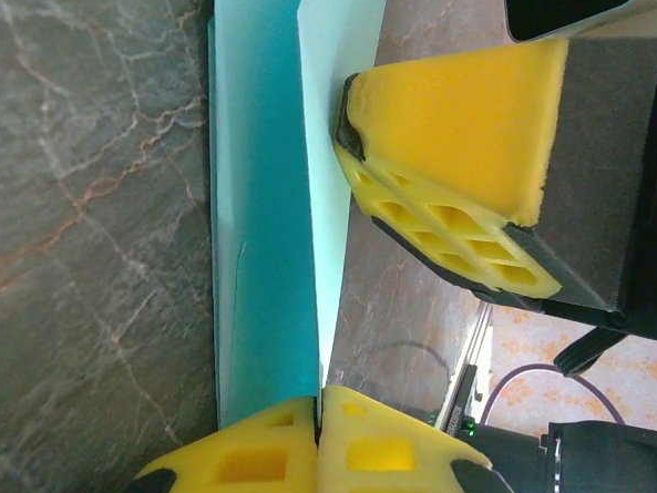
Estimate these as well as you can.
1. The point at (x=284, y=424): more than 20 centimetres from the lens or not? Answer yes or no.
no
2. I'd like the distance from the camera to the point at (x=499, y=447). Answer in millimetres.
342 millimetres
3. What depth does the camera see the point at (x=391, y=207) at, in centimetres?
11 centimetres
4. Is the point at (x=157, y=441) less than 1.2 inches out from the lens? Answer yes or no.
no
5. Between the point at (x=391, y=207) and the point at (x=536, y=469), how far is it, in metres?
0.31 metres
